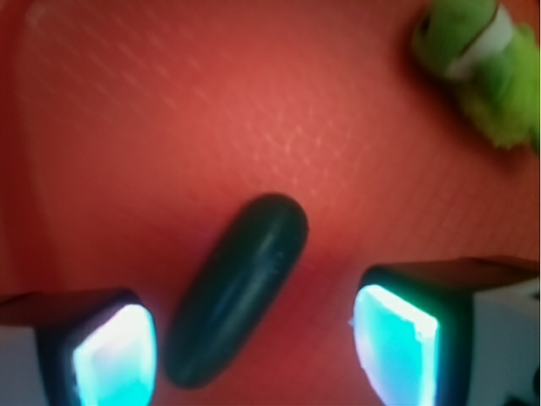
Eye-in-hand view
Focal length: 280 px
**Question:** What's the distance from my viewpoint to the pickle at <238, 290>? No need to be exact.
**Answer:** About 9 centimetres.

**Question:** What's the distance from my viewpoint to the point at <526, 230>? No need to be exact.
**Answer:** About 11 centimetres.

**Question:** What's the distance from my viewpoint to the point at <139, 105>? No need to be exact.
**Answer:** About 10 centimetres.

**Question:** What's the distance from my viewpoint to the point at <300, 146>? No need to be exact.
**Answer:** About 10 centimetres.

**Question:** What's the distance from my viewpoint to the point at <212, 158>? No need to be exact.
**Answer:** About 10 centimetres.

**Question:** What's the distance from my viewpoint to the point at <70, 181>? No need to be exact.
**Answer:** About 10 centimetres.

